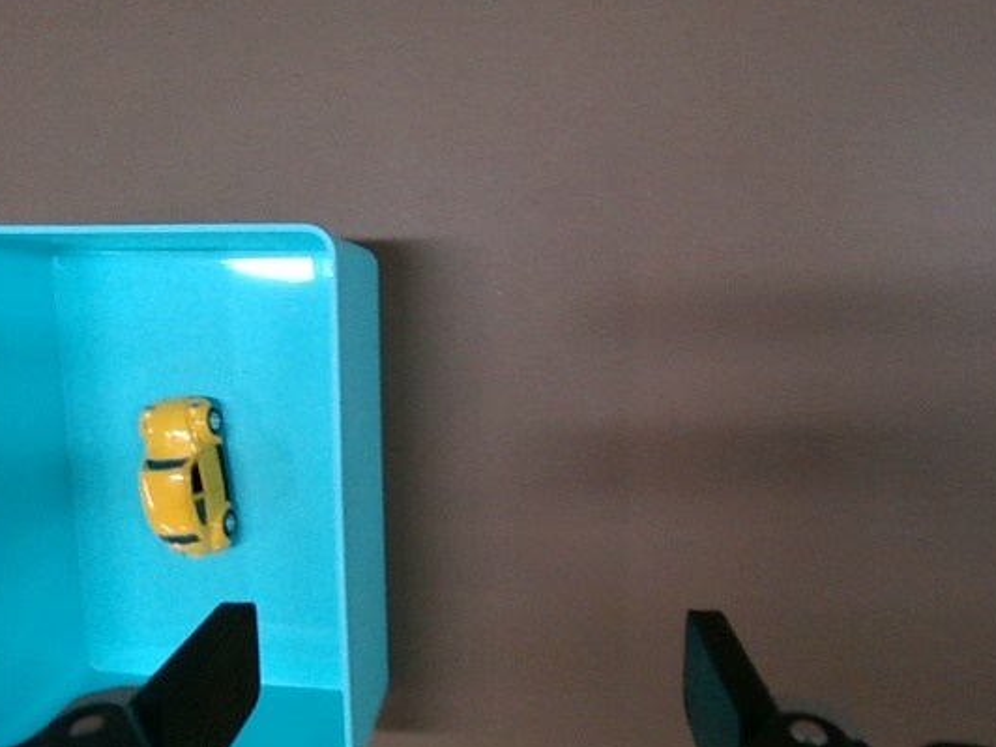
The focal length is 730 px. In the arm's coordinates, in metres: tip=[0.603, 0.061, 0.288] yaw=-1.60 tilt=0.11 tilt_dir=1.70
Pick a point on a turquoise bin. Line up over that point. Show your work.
Turquoise bin: at (53, 330)
Spot straight below the gripper: (556, 426)
Error right in the picture ≈ -0.333 m
Error up in the picture ≈ 0.064 m
Picture right, in the arm's axes = (cos(yaw), sin(yaw)) = (cos(-1.60), sin(-1.60)) = (-0.029, -1.000)
Picture up, in the arm's axes = (-sin(yaw), cos(yaw)) = (1.000, -0.029)
Move = error right × picture right + error up × picture up = -0.333 × (-0.029, -1.000) + 0.064 × (1.000, -0.029) = (0.074, 0.331) m
New position = tip + move = (0.603, 0.061) + (0.074, 0.331) = (0.677, 0.392) m
Distance to move = √(0.074² + 0.331²) = 0.339 m
Already lined up (within 0.02 m)? 0.339 ≥ 0.02, so no
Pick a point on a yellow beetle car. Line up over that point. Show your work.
Yellow beetle car: at (182, 480)
Spot straight below the gripper: (556, 426)
Error right in the picture ≈ -0.229 m
Error up in the picture ≈ -0.029 m
Picture right, in the arm's axes = (cos(yaw), sin(yaw)) = (cos(-1.60), sin(-1.60)) = (-0.029, -1.000)
Picture up, in the arm's axes = (-sin(yaw), cos(yaw)) = (1.000, -0.029)
Move = error right × picture right + error up × picture up = -0.229 × (-0.029, -1.000) + (-0.029) × (1.000, -0.029) = (-0.022, 0.230) m
New position = tip + move = (0.603, 0.061) + (-0.022, 0.230) = (0.581, 0.291) m
Distance to move = √((-0.022)² + 0.230²) = 0.231 m
Already lined up (within 0.02 m)? 0.231 ≥ 0.02, so no
